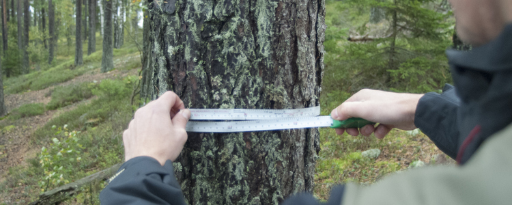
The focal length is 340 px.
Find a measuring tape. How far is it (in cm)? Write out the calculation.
Location: (262, 119)
Endpoints: (188, 121), (373, 122)
Size in pixels = sqrt((373 - 188)**2 + (122 - 121)**2) = 185 px
Physical size ~ 28.0 cm
Depth = focal length * physical size / size in pixels = 340 * 28.0 / 185 = 51.5 cm
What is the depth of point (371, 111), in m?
0.538
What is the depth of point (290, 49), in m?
0.512
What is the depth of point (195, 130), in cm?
50.8
